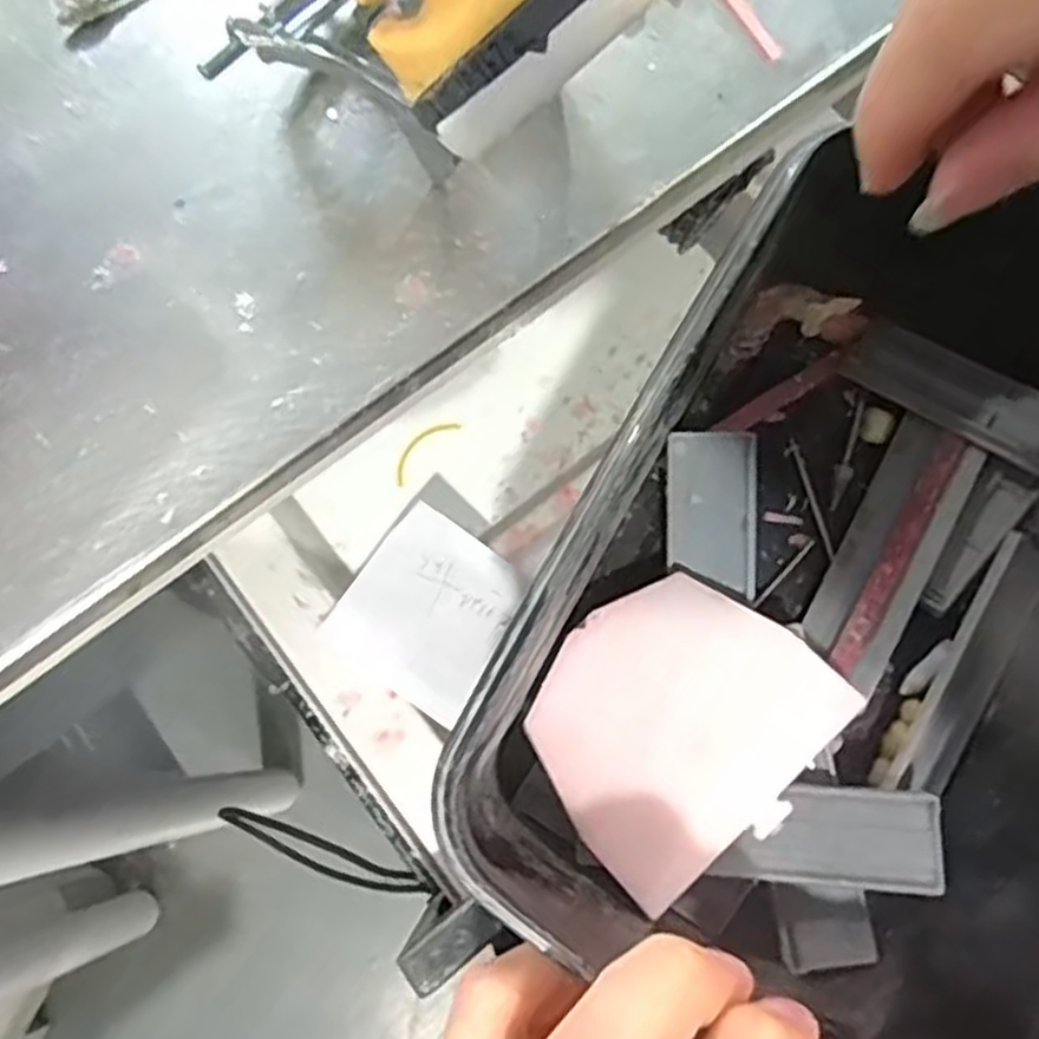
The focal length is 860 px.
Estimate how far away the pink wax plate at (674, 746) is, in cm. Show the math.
Edge pixels: (579, 838), (804, 642)
True size ~ 7.1 cm
Apparent size = sqrt((804 - 579)**2 + (838 - 642)**2) = 298 px
Depth = focal length * true size / apparent size = 860 * 7.1 / 298 = 20.5 cm
